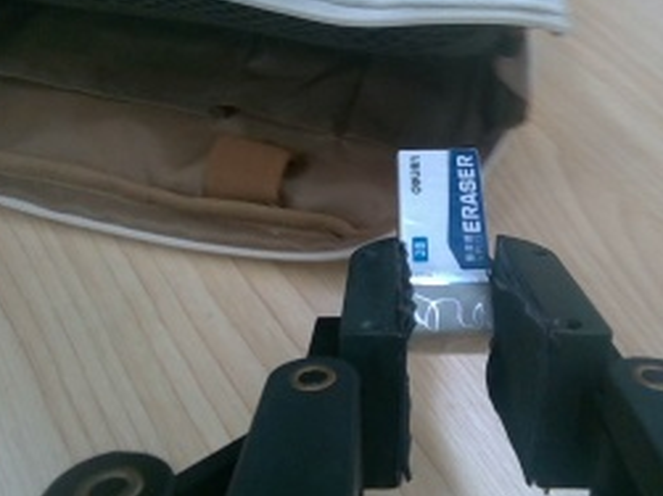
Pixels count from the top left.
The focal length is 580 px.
From where this photo was taken, how far away is the white eraser at (445,233)? Tell me briefly.
Answer:
It's about 9.7cm away.
Could you figure out which of the surface at (225,19) and the surface at (114,133) is farther away? Tell me briefly.
Answer:
The surface at (114,133) is further away.
Checking: how far is the surface at (511,357) from my camera right now? Tell me briefly.
Answer:
Roughly 8.4cm from the viewpoint.
depth of the surface at (33,386)
Tell me briefly.
Answer:
16.9cm or so.
